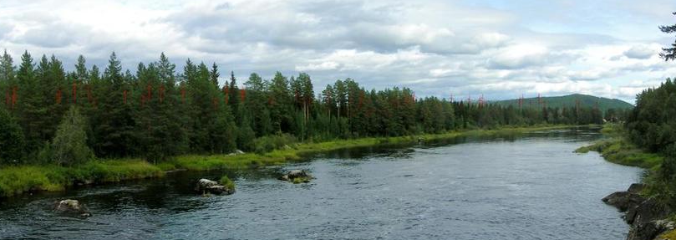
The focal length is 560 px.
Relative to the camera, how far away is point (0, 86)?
76210 mm

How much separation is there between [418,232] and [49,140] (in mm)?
52548

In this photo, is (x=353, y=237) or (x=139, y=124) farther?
(x=139, y=124)

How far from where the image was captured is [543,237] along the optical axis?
32532 mm

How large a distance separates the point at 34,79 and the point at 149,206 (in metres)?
36.6

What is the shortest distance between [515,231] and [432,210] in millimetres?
8184

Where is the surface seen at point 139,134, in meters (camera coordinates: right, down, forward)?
(-25.56, 1.82, 71.46)

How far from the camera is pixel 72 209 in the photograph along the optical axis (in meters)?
39.9

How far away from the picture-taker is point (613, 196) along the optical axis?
143ft

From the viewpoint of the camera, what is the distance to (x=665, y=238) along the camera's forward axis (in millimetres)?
24593

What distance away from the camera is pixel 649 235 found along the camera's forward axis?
91.6ft

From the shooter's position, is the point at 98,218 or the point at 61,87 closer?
the point at 98,218

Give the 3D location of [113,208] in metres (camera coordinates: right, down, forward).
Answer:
(-17.25, 6.79, 42.72)

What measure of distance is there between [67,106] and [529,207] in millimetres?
55732

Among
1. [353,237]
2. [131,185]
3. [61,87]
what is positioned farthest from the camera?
[61,87]

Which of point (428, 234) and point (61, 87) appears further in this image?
point (61, 87)

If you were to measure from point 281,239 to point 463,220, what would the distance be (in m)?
12.9

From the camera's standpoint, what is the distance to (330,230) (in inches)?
1380

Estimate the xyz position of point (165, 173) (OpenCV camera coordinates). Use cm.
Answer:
(-2155, 665, 6942)

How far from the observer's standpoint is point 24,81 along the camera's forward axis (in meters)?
69.8

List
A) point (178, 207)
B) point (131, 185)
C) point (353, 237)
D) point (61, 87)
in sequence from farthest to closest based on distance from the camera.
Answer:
point (61, 87) > point (131, 185) > point (178, 207) > point (353, 237)

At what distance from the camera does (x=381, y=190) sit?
52597 mm

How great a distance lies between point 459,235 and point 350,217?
8587 millimetres
